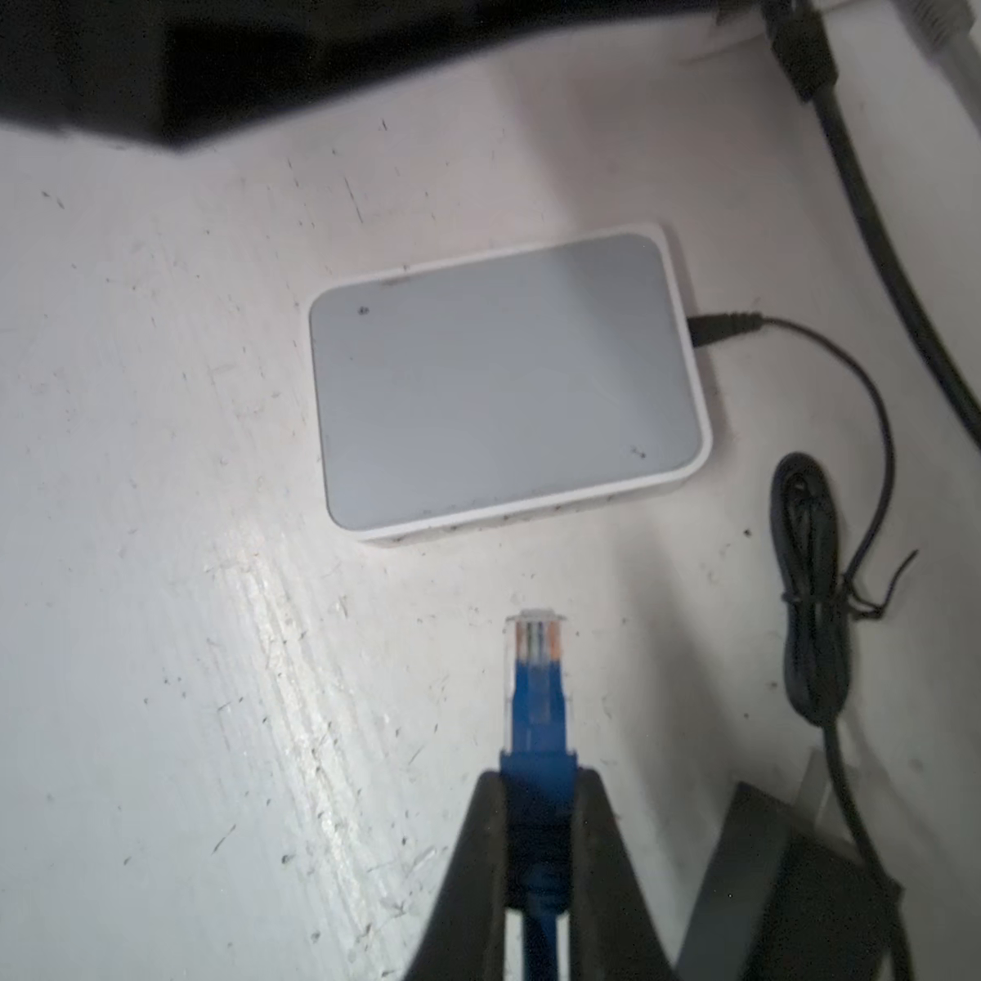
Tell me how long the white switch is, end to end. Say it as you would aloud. ten centimetres
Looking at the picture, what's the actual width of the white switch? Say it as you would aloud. seven centimetres
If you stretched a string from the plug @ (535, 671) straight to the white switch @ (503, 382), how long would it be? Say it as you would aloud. eight centimetres
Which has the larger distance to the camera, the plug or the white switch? the white switch
